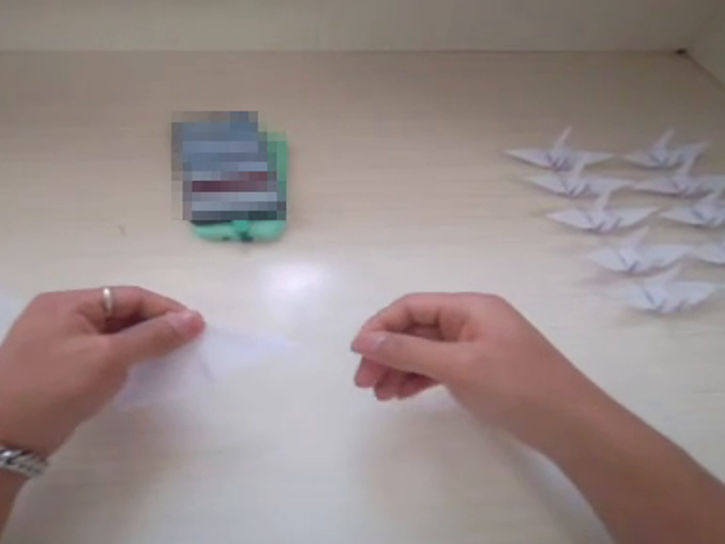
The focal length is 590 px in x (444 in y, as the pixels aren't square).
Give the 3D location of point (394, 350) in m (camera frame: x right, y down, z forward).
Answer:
(0.013, 0.048, 0.294)

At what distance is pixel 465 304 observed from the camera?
30.2 centimetres

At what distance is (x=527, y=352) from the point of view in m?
0.282

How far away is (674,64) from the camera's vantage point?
679 mm

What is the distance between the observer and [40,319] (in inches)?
10.38

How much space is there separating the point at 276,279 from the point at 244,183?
99 millimetres

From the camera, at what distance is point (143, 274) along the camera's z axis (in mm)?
403

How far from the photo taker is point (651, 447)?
276 millimetres

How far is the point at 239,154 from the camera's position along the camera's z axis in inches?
17.61

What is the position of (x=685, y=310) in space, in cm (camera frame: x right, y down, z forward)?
(21.3, 3.1, 42.6)

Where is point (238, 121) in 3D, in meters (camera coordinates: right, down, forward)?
(-0.106, -0.172, 0.481)

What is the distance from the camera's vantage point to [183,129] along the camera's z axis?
0.468 metres

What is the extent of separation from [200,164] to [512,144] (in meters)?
0.283

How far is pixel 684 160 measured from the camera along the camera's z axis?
531mm
